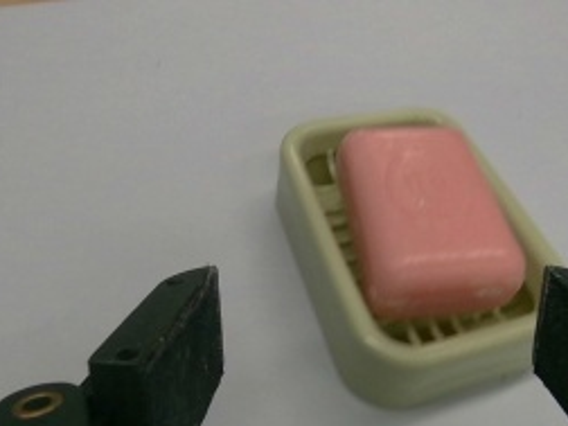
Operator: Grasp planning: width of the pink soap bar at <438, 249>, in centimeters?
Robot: Approximately 5.4 cm.
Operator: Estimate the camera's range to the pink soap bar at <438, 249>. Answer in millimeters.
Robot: I'd estimate 164 mm.
